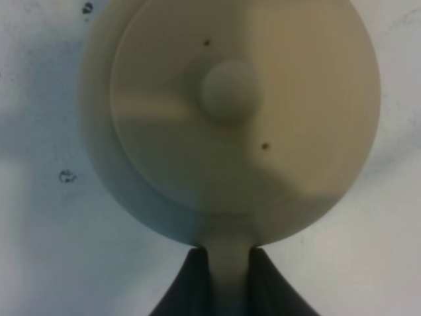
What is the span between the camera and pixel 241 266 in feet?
0.347

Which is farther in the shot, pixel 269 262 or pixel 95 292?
pixel 95 292

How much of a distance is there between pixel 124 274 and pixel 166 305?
129 mm

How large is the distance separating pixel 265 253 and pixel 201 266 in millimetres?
20

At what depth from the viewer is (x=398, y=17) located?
0.196 metres

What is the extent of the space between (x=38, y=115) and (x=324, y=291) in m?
0.168

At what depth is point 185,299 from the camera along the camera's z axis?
0.295ft

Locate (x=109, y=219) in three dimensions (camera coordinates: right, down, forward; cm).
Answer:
(-5.1, 3.1, 20.5)

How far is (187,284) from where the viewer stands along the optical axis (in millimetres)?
96

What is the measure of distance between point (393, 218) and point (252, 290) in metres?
0.134

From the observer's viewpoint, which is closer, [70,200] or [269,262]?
[269,262]

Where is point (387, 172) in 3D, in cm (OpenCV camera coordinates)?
(8.8, 0.7, 20.2)

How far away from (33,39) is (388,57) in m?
0.169

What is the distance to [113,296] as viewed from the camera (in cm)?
21.1

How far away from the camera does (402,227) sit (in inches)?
8.01

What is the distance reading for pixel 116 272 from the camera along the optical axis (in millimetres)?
209

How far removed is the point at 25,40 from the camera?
0.190m

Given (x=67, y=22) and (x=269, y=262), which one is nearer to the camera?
(x=269, y=262)

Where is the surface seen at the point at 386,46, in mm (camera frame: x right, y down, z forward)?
(86, -54, 197)

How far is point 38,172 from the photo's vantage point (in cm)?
20.3
